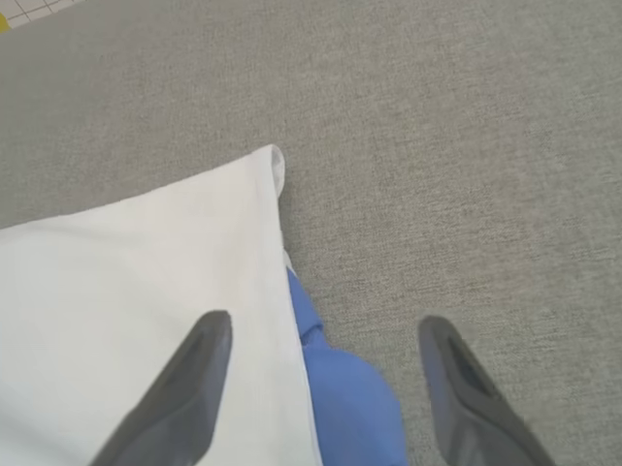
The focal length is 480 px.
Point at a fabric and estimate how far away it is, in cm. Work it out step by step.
Position in the image: (356, 409)
Endpoints: (313, 416), (395, 400)
Apparent size = √((395 - 313)² + (416 - 400)²) = 84 px
Actual size ≈ 2.7 cm
Depth = focal length · actual size / apparent size = 480 · 2.7 / 84 = 15.4 cm
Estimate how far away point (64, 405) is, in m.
0.185
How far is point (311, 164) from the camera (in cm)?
21.8
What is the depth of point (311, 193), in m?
0.211
